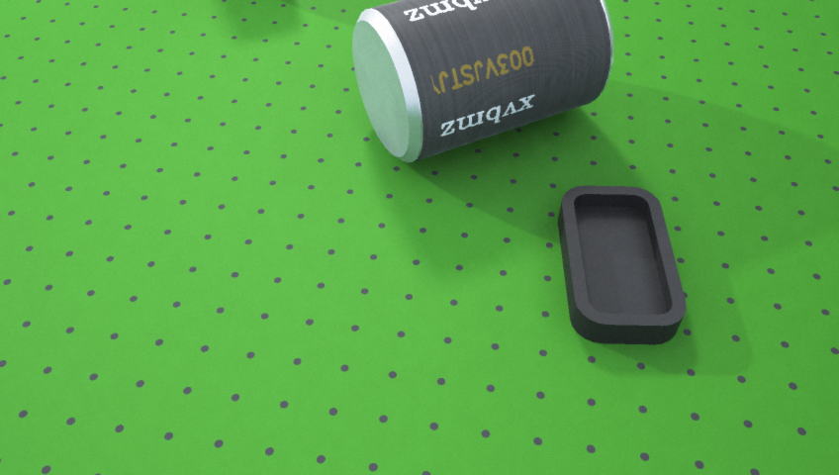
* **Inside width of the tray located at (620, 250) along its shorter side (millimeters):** 34 millimeters
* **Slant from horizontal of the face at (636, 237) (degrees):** 0°
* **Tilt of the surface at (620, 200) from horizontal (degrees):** 90°
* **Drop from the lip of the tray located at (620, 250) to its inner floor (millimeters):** 8 millimeters
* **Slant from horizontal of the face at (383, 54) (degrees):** 90°
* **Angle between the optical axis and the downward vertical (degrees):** 41°
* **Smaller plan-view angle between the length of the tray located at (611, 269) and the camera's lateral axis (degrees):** 88°
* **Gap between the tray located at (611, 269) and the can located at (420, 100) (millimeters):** 43 millimeters
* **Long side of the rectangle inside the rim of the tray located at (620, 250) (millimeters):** 67 millimeters
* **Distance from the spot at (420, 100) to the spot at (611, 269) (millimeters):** 110 millimeters
